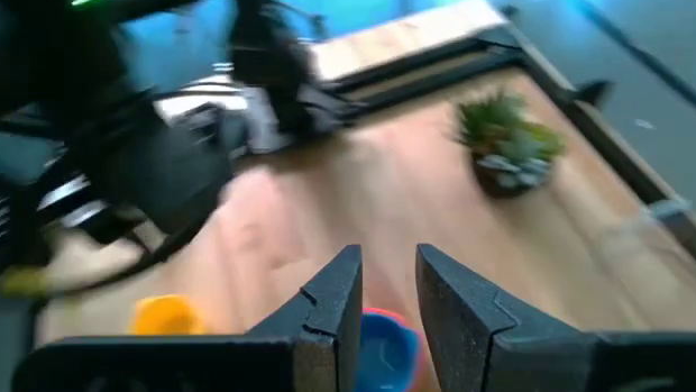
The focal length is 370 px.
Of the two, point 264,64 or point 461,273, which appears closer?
point 461,273

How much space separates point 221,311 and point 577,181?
468 millimetres

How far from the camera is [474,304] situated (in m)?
0.068

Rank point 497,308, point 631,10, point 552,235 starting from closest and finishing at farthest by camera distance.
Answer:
point 497,308, point 552,235, point 631,10

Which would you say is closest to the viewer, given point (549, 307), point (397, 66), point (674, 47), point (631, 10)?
point (549, 307)

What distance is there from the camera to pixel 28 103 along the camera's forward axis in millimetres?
183

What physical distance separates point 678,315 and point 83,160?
0.543 metres

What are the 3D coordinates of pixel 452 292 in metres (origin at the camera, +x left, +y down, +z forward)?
(-0.022, 0.020, 0.075)

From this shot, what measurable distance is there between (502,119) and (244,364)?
41.8 centimetres

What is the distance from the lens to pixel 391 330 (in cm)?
33.7

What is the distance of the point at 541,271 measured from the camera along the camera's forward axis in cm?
40.8

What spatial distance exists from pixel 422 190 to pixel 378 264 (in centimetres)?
11.6

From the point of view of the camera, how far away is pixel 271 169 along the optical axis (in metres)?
0.515

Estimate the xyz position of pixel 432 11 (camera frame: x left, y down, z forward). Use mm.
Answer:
(-154, -335, 655)

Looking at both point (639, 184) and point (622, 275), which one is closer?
point (622, 275)

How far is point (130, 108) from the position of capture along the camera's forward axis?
207 mm

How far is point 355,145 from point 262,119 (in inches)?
5.49

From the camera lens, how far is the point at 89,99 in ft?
0.635

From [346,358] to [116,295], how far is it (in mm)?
472

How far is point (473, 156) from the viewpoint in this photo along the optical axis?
416mm

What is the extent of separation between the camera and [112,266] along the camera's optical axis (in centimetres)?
46.1

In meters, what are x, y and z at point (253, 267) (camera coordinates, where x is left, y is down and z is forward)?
(0.114, 0.087, 0.443)

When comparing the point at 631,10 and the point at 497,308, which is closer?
the point at 497,308
